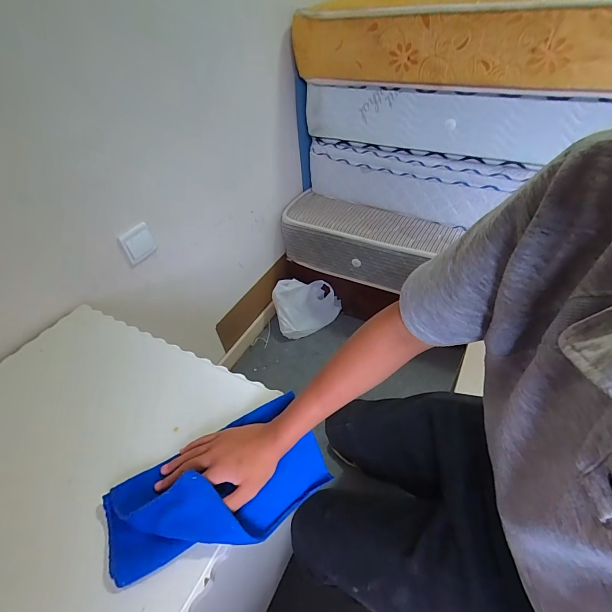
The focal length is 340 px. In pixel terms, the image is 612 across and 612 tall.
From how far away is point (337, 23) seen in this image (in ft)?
3.15

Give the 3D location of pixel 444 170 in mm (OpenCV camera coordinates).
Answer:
(462, -451, 1115)

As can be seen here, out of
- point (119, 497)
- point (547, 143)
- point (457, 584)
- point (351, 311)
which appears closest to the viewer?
point (457, 584)

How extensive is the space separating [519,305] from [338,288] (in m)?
1.18

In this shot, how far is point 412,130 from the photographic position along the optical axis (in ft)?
3.73

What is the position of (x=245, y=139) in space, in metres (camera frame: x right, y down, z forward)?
(-0.198, -0.548, 1.103)

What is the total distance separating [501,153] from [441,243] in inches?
13.20

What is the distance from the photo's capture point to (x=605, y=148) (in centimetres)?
20.6

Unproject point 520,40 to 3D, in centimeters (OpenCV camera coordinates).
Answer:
(54.1, -67.1, 84.7)

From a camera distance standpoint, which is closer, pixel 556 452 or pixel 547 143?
pixel 556 452

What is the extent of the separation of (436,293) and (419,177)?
989 mm

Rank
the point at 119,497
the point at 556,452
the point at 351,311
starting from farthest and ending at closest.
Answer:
the point at 351,311
the point at 119,497
the point at 556,452

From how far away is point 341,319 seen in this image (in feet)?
4.92

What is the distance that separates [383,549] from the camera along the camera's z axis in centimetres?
44.9

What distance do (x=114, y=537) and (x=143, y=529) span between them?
38 millimetres

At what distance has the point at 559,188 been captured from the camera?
8.66 inches

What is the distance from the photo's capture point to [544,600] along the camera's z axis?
30.2 cm

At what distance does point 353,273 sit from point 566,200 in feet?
3.68

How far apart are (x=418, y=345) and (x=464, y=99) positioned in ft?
3.02

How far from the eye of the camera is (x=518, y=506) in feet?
0.96

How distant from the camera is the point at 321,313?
1501 millimetres

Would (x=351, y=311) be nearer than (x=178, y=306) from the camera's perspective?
No

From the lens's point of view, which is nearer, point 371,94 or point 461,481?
point 461,481
